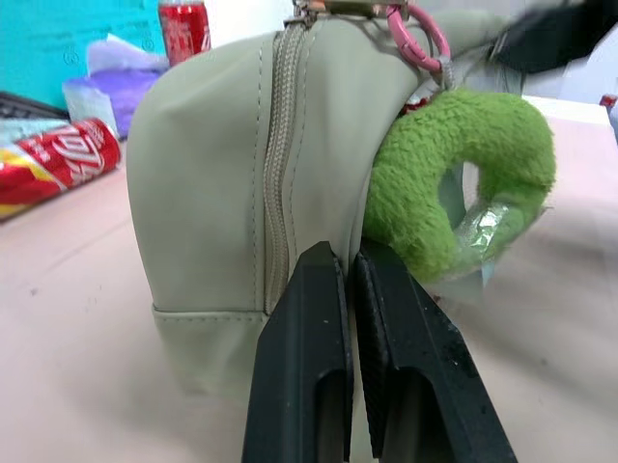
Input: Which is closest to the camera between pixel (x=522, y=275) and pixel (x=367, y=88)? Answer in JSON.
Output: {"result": "pixel (x=367, y=88)"}
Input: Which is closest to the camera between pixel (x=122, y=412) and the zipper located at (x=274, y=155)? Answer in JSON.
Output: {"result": "zipper located at (x=274, y=155)"}
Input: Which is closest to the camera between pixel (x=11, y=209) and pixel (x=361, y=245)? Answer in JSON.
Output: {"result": "pixel (x=361, y=245)"}
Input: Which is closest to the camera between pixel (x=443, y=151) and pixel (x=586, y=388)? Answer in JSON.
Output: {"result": "pixel (x=443, y=151)"}
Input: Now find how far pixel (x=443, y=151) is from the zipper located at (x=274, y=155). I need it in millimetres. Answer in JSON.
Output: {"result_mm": 44}
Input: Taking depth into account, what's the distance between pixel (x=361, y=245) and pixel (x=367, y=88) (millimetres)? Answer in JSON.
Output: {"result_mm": 39}
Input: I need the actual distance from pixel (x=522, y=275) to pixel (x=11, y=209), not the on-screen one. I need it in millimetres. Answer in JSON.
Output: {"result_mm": 409}
